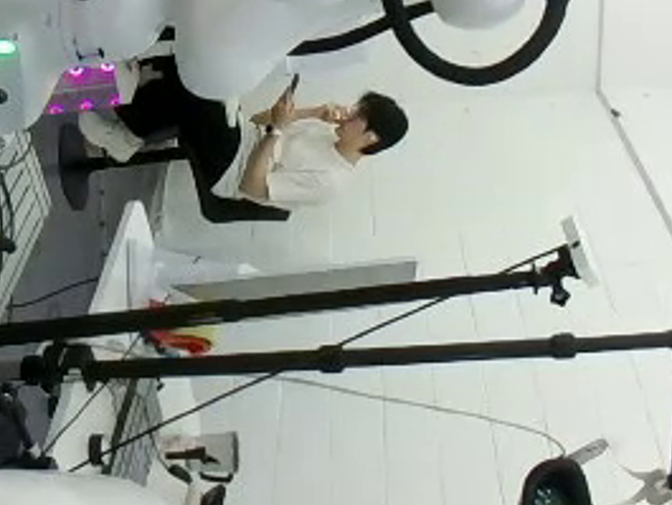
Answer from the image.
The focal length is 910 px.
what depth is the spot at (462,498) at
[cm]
268.0 cm.

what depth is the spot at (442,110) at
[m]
4.933 m.

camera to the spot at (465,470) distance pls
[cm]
277.2 cm.

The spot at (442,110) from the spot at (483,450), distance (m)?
2.527 m.

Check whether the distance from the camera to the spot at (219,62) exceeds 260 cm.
No.

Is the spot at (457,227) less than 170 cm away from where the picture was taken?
No.

